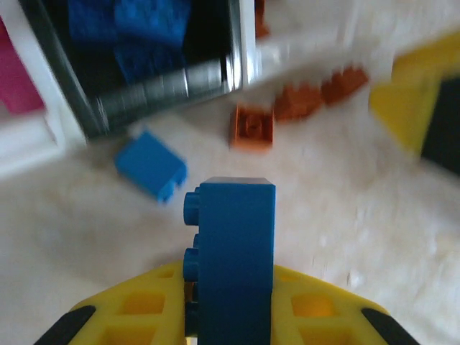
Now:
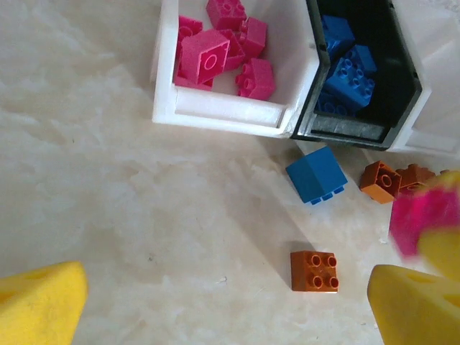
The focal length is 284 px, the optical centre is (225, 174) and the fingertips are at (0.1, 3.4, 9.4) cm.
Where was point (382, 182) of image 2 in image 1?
[247, 131]
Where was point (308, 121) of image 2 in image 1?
[96, 111]
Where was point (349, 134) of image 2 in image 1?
[171, 96]
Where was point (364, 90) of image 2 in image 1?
[168, 16]
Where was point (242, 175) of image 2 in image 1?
[59, 212]
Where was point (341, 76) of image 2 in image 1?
[127, 13]
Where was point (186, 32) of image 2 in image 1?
out of view
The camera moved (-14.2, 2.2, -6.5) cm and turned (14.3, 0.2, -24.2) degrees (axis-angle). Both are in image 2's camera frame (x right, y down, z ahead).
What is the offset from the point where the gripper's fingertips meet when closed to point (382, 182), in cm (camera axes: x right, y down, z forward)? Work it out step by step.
In image 1: (247, 131)
Lens distortion: small
With the camera's turn undone = (247, 131) rotated by (-14.3, -0.2, 24.2) degrees = (247, 213)
Parallax in x = 247 - 382 = -135 px
Pixels from centre = 247 - 225 = 22 px
Depth = (focal length × move right - pixels from centre × move ahead) / parallax = (284 × (-14.2) - 22 × (-6.5)) / (-135) = (-4032.8 - (-143)) / (-135) = -3889.8 / (-135) = 28.8 cm
Right of the camera ≈ 16.1 cm
Down from the camera ≈ 0.8 cm
From the fingertips = (right, down, depth) - fingertips = (16.1, 0.8, 28.8) - (0.1, 3.4, 9.4) = (16.0, -2.6, 19.4) cm
Between the fingers? no
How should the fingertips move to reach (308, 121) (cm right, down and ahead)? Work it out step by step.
In image 1: (96, 111)
Lens distortion: small
With the camera's turn undone = (96, 111) rotated by (-14.3, -0.2, 24.2) degrees = (122, 136)
Parallax in x = 122 - 308 = -186 px
Pixels from centre = 122 - 225 = -103 px
Depth = (focal length × move right - pixels from centre × move ahead) / parallax = (284 × (-14.2) - (-103) × (-6.5)) / (-186) = (-4032.8 - 669.5) / (-186) = -4702.3 / (-186) = 25.3 cm
Right of the camera = (x - centre x) × depth / focal length = (308 - 225) × 25.3 / 284 = 7.4 cm
Down from the camera = (y - centre y) × depth / focal length = (121 - 174) × 25.3 / 284 = -4.7 cm
From the fingertips = (right, down, depth) - fingertips = (7.4, -4.7, 25.3) - (0.1, 3.4, 9.4) = (7.3, -8.1, 15.9) cm
Between the fingers? no
